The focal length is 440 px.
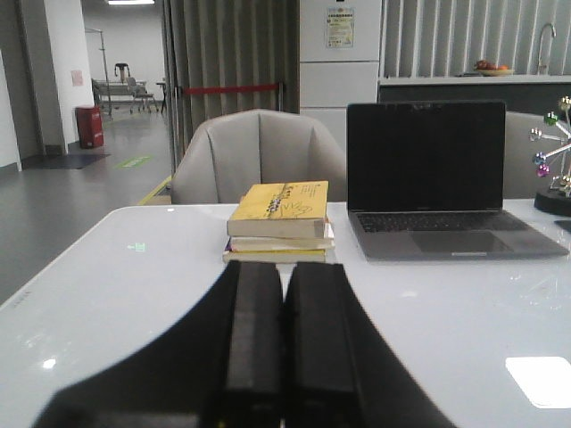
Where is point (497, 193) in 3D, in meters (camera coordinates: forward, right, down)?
(0.846, 0.405, 0.000)

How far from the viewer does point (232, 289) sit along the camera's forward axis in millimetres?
102

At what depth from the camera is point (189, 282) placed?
1.964 feet

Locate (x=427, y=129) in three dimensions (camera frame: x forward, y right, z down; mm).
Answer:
(830, 267, -122)

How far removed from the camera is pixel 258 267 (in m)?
0.116

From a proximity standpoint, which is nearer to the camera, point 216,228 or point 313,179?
point 216,228

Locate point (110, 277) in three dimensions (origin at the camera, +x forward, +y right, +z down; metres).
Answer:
(0.615, -0.246, 0.117)

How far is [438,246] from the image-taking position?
678 millimetres

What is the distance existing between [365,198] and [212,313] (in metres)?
0.772

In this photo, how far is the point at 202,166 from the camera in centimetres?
112.6

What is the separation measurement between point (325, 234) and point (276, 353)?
1.885ft

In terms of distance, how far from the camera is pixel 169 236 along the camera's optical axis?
0.758 metres

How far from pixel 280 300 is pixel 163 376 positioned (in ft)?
0.133

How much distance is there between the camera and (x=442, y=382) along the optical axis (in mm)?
403

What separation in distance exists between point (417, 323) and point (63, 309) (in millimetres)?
420

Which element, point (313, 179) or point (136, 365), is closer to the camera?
point (136, 365)

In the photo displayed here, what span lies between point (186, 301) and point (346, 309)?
0.486 metres

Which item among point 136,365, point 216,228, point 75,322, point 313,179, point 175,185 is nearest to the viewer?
point 136,365

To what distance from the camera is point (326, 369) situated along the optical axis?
2.90 inches

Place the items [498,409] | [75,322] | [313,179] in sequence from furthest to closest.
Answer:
[313,179]
[75,322]
[498,409]

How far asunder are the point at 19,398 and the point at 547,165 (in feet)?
2.998

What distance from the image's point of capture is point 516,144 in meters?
1.109

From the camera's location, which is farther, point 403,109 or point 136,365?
point 403,109
